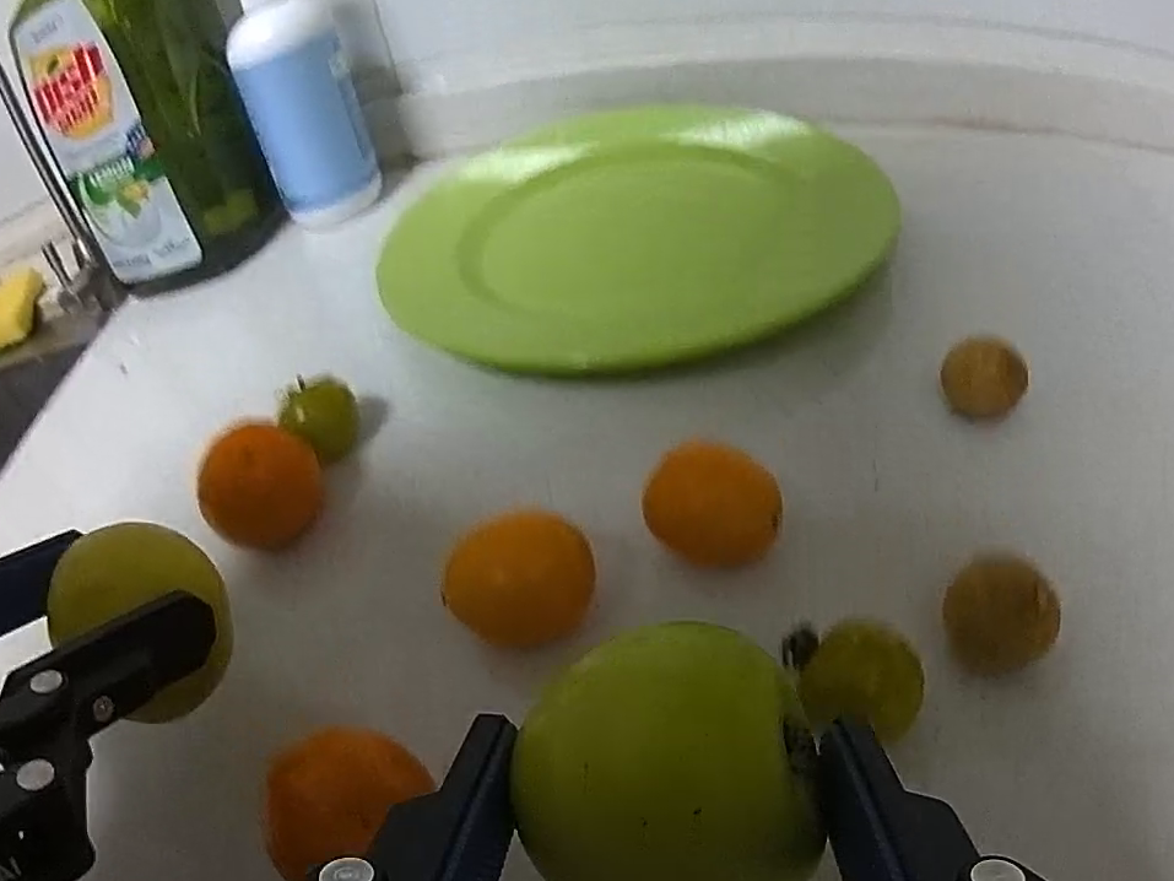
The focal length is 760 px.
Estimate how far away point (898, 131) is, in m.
0.372
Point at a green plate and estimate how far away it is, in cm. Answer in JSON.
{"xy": [621, 239], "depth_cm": 30.8}
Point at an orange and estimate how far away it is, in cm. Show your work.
Position in the image: (519, 577)
Edge pixels: (443, 578), (594, 578)
Span in the image = 594 - 443 = 151 px
Real span ≈ 3.8 cm
Distance = focal length * real span / span in the image = 760 * 3.8 / 151 = 19.1 cm
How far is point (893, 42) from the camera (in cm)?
34.8
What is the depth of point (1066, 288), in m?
0.269
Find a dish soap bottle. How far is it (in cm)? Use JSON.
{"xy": [287, 57], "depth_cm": 29.0}
